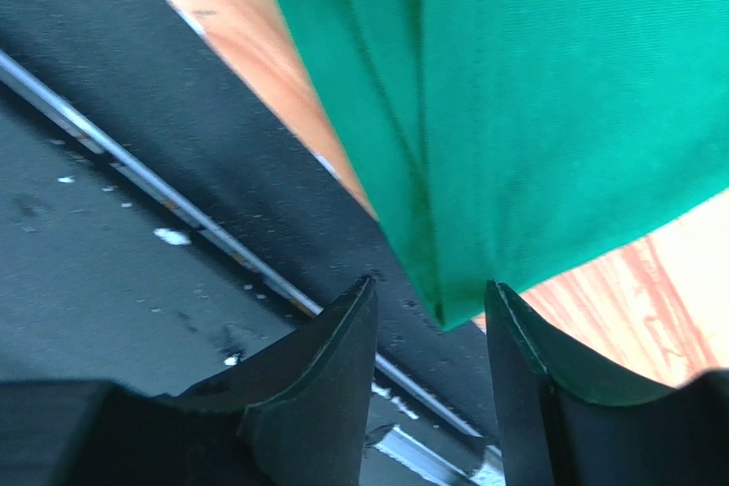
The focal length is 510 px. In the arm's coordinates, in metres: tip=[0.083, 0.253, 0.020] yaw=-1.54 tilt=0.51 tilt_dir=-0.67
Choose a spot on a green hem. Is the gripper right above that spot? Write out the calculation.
Green hem: at (456, 296)
Spot straight below the gripper: (429, 290)
Error right in the image ~ 0.008 m
Error up in the image ~ -0.003 m
Image right, in the arm's axes = (cos(yaw), sin(yaw)) = (cos(-1.54), sin(-1.54)) = (0.031, -1.000)
Image up, in the arm's axes = (-sin(yaw), cos(yaw)) = (1.000, 0.031)
Move = error right * image right + error up * image up = 0.008 * (0.031, -1.000) + (-0.003) * (1.000, 0.031) = (-0.003, -0.008) m
Goal = tip + move = (0.083, 0.253) + (-0.003, -0.008) = (0.080, 0.245) m
Distance to move = sqrt((-0.003)**2 + (-0.008)**2) = 0.009 m
Lined up (within 0.02 m)? 0.009 < 0.02, so yes
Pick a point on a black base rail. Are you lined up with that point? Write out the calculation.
Black base rail: at (82, 191)
Spot straight below the gripper: (429, 290)
Error right in the image ~ -0.080 m
Error up in the image ~ 0.042 m
Image right, in the arm's axes = (cos(yaw), sin(yaw)) = (cos(-1.54), sin(-1.54)) = (0.031, -1.000)
Image up, in the arm's axes = (-sin(yaw), cos(yaw)) = (1.000, 0.031)
Move = error right * image right + error up * image up = -0.080 * (0.031, -1.000) + 0.042 * (1.000, 0.031) = (0.040, 0.081) m
Goal = tip + move = (0.083, 0.253) + (0.040, 0.081) = (0.123, 0.334) m
Distance to move = sqrt(0.040**2 + 0.081**2) = 0.090 m
Lined up (within 0.02 m)? 0.090 >= 0.02, so no
